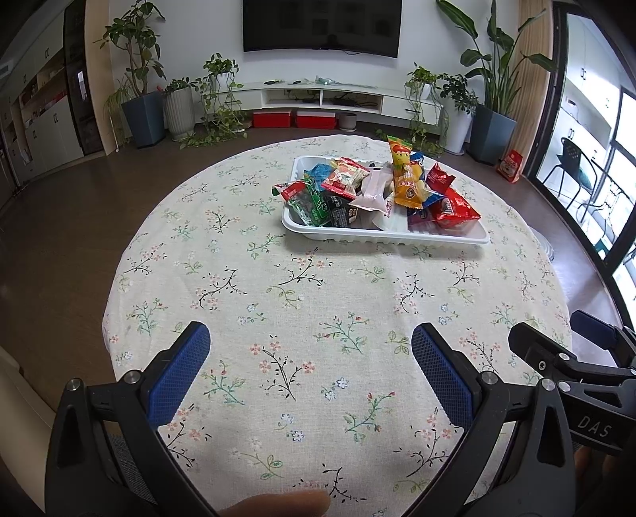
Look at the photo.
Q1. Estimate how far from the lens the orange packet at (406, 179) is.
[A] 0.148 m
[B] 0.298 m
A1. [B] 0.298 m

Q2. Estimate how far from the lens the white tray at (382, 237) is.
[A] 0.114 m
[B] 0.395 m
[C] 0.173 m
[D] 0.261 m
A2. [D] 0.261 m

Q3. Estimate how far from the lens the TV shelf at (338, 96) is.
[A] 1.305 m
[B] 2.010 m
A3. [B] 2.010 m

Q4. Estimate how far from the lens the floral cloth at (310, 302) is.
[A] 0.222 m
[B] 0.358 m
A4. [A] 0.222 m

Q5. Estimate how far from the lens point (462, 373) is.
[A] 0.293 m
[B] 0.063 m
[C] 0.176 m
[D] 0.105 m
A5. [B] 0.063 m

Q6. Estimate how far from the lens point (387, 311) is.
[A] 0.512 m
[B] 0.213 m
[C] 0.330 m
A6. [B] 0.213 m

